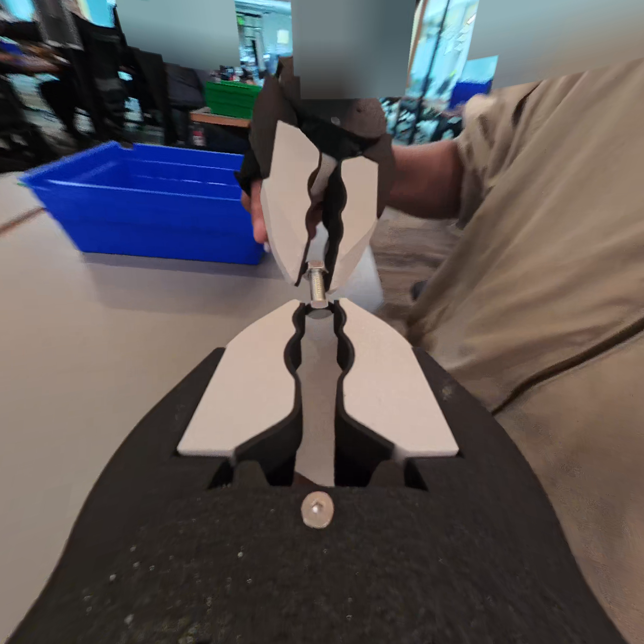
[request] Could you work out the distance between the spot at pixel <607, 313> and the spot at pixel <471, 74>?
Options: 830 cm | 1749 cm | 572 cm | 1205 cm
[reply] 572 cm
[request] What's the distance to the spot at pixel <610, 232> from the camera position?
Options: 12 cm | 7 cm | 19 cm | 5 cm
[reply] 19 cm
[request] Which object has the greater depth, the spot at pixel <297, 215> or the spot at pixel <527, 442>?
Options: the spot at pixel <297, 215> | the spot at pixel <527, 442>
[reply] the spot at pixel <527, 442>
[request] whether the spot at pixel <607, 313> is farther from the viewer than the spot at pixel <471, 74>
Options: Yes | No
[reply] No
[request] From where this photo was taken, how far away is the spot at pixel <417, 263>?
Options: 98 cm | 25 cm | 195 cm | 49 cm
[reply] 195 cm
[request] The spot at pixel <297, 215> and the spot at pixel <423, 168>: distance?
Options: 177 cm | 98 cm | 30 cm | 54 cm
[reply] 30 cm
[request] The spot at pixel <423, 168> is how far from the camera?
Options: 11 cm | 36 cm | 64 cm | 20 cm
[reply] 36 cm
